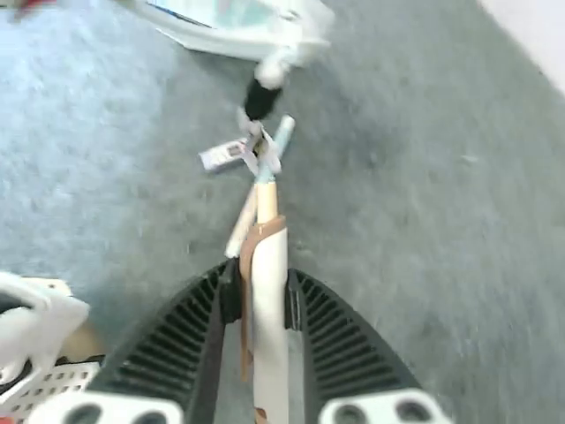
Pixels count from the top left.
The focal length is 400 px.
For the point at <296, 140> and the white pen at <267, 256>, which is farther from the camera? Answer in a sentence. Comparing the white pen at <267, 256> and the point at <296, 140>, the more distant object is the point at <296, 140>.
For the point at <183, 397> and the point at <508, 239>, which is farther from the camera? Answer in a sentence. Comparing the point at <508, 239> and the point at <183, 397>, the more distant object is the point at <508, 239>.
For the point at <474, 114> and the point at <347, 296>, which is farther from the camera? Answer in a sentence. Comparing the point at <347, 296> and the point at <474, 114>, the more distant object is the point at <474, 114>.
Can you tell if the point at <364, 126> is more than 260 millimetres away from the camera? yes
